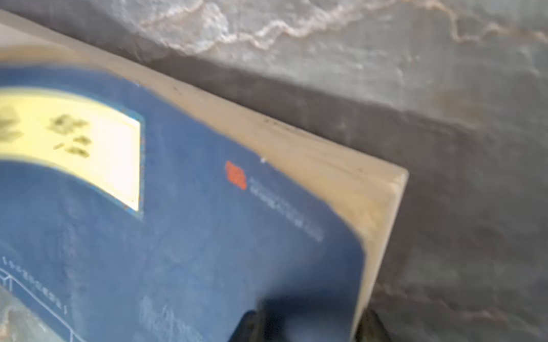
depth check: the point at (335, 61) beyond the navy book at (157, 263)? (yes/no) no
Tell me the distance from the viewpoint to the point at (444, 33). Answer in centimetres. 6.9 cm
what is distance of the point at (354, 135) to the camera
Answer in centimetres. 8.6 cm
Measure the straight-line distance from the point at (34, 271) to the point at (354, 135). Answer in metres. 0.152 m
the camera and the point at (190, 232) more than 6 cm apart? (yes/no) yes
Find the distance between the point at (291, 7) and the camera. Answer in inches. 3.4 in
